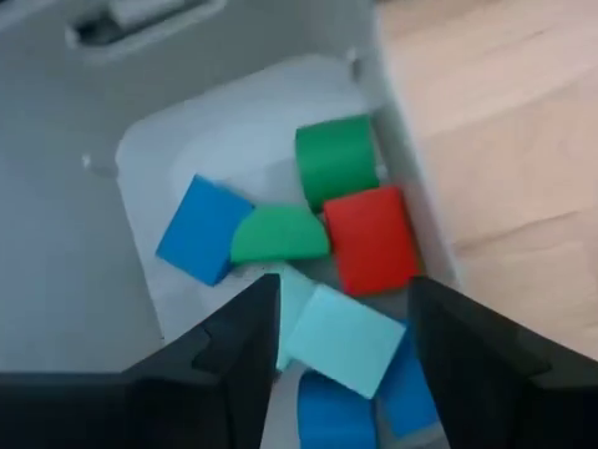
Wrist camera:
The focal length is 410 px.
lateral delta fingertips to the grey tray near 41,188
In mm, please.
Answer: left: 112 millimetres
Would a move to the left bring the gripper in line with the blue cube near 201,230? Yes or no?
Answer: yes
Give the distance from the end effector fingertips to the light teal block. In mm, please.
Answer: 41 millimetres
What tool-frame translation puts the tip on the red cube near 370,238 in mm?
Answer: right: 13 millimetres, up: 1 millimetre and forward: 43 millimetres
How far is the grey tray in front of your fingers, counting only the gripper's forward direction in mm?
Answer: 52 millimetres
